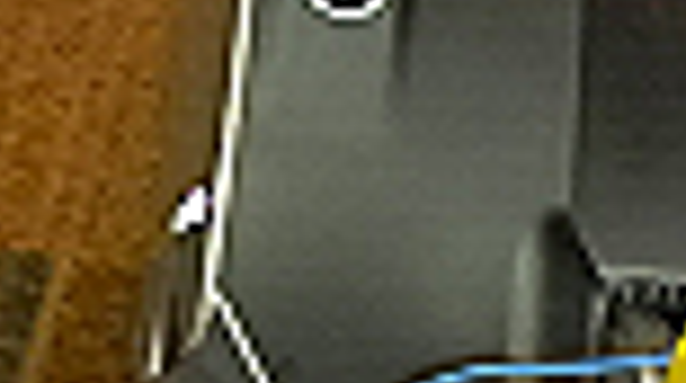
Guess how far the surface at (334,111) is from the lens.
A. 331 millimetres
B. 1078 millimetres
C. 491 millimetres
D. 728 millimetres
C
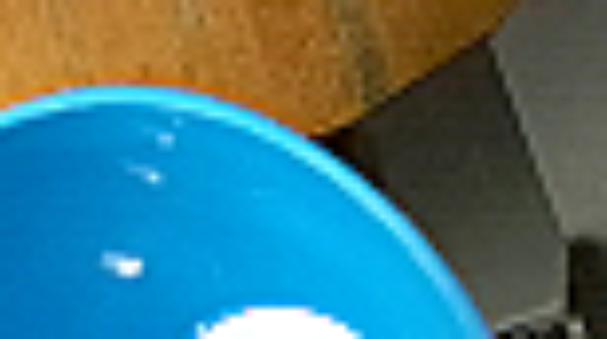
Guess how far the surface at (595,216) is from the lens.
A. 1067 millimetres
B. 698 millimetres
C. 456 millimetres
C
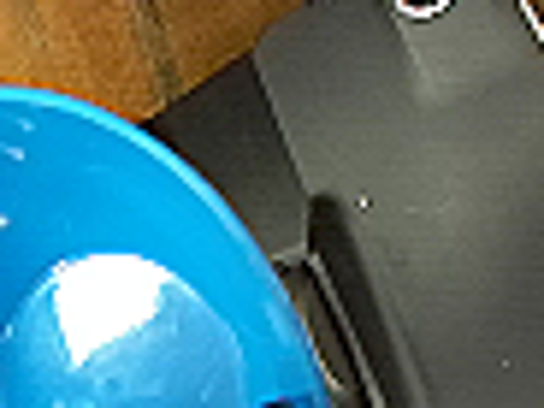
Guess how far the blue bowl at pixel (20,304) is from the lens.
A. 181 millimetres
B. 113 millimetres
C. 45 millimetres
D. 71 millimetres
A
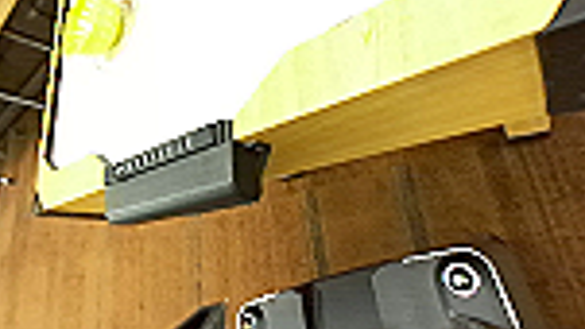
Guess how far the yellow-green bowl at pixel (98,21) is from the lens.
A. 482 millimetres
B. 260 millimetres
A
